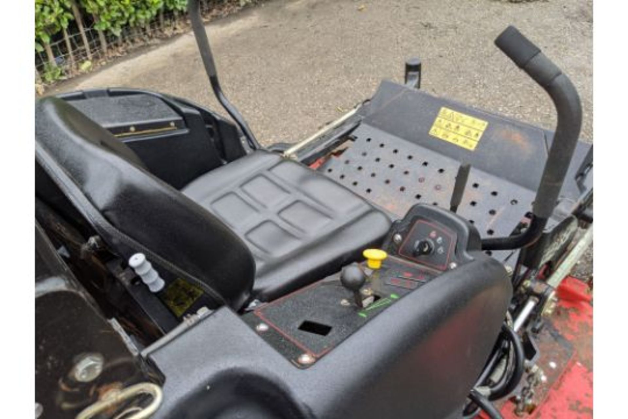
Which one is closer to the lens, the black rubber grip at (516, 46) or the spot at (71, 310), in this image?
Going with the spot at (71, 310).
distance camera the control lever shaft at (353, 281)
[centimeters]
Around 120.8 centimeters.
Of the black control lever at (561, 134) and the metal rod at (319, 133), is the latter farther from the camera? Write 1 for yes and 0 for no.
1
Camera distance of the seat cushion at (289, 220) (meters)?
Estimated at 1.704 meters.
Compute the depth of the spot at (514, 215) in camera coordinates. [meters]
Approximately 1.813 meters.
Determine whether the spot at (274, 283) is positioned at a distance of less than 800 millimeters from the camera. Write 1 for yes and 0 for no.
0
